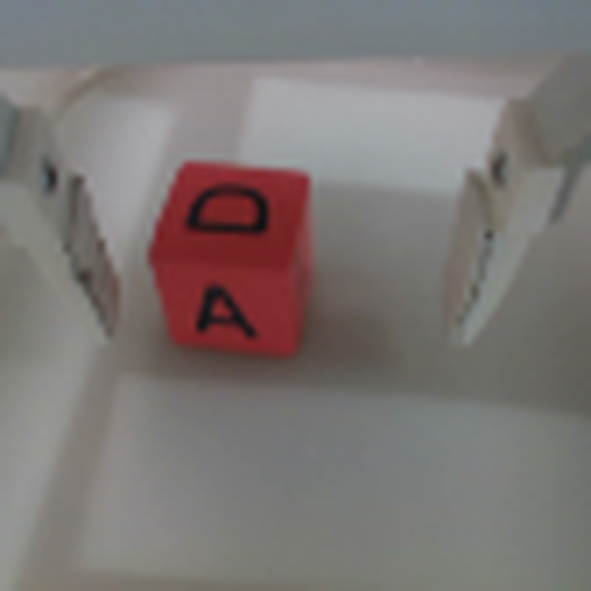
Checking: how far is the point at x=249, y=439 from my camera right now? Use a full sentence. The camera sees the point at x=249, y=439 at a depth of 0.183 m.
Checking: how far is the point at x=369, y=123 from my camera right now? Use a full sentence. The camera sees the point at x=369, y=123 at a depth of 0.256 m.
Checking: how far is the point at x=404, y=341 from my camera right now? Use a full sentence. The camera sees the point at x=404, y=341 at a depth of 0.201 m.
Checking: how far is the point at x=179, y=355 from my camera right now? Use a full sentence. The camera sees the point at x=179, y=355 at a depth of 0.198 m.
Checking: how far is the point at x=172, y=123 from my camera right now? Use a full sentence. The camera sees the point at x=172, y=123 at a depth of 0.255 m.
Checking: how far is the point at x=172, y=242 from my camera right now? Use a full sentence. The camera sees the point at x=172, y=242 at a depth of 0.175 m.
